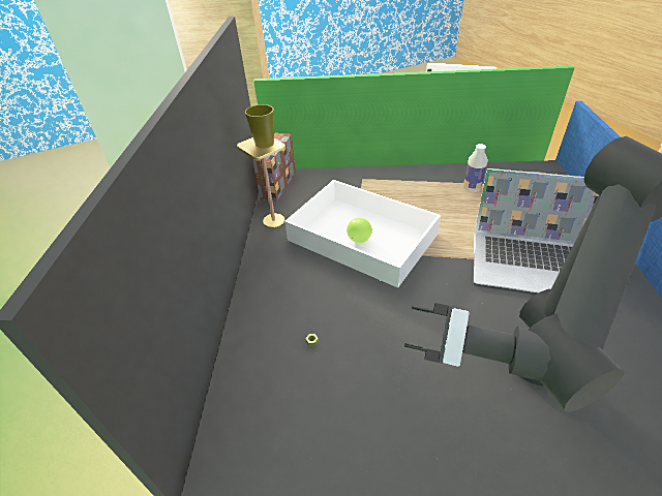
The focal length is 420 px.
Quick one: depth of the surface at (4, 407)? I need it in millimetres. Answer in JSON. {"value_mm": 1943}
distance from camera to the cup @ (262, 124)? I need it in millimetres. Answer in JSON. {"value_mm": 1118}
If I'm looking through this camera, how far away is the bottle @ (476, 169)? I need it in millimetres. Answer in JSON. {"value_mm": 1386}
